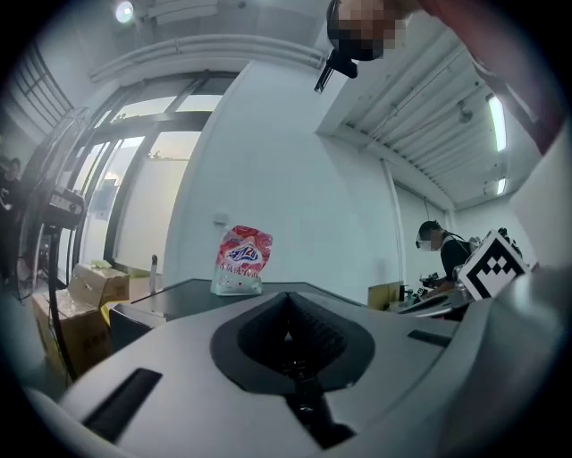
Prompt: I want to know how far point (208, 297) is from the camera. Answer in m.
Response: Approx. 0.349 metres.

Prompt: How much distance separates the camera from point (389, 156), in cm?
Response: Approx. 166.3 centimetres.

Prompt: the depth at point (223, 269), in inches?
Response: Approx. 16.5 inches.

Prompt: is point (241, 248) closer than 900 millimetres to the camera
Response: Yes.

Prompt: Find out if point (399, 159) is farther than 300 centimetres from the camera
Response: No.

